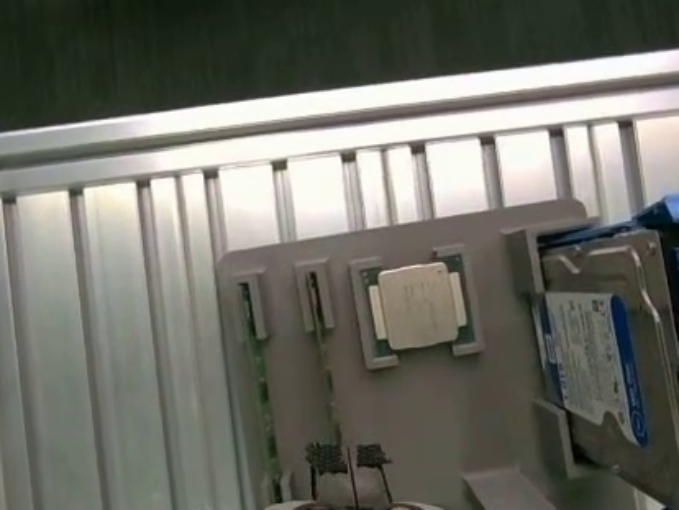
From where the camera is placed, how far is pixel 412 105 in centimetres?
37.1

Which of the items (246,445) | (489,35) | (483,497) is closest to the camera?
(483,497)

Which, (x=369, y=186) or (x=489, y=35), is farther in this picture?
(x=489, y=35)

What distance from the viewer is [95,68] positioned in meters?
1.210

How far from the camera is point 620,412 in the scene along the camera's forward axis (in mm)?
259

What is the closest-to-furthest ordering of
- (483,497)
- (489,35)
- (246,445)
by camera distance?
(483,497) < (246,445) < (489,35)

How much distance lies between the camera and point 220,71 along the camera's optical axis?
121.7 centimetres

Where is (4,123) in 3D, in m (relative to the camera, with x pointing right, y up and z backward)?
(-0.635, 0.248, -1.198)

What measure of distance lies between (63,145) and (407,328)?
222mm

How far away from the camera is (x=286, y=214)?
0.370 metres

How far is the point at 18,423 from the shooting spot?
360mm

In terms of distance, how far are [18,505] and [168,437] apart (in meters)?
0.094

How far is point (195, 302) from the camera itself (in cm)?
36.6

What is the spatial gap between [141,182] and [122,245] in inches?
1.49

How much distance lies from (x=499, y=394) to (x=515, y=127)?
0.494ft

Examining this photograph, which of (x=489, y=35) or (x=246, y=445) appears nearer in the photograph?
(x=246, y=445)

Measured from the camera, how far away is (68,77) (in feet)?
3.961

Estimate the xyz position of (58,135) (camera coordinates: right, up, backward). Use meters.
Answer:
(-0.163, 0.069, -0.368)

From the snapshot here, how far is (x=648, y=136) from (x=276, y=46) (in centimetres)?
95.9

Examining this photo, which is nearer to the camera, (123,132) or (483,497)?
(483,497)

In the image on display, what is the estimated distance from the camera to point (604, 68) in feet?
1.221

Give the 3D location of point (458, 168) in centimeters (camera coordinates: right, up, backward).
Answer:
(6.7, 4.9, -37.0)

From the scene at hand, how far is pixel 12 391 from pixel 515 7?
1.161 m
